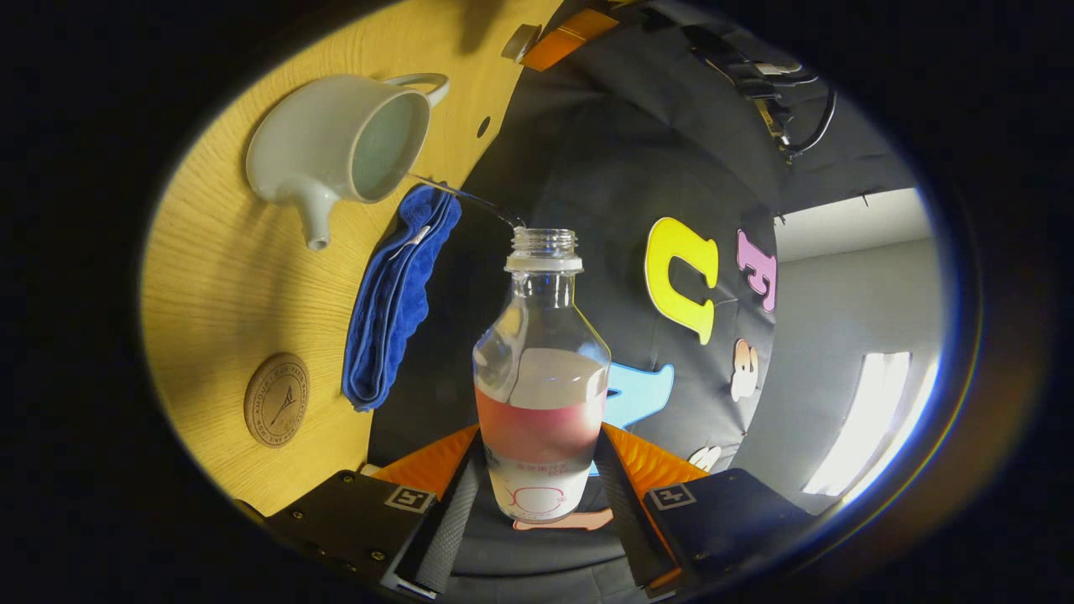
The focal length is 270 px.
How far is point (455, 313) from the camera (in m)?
0.48
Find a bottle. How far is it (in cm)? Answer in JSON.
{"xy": [542, 357], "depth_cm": 9.3}
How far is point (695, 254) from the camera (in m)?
0.70
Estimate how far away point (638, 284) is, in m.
0.62
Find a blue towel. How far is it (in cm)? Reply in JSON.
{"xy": [389, 304], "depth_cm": 26.6}
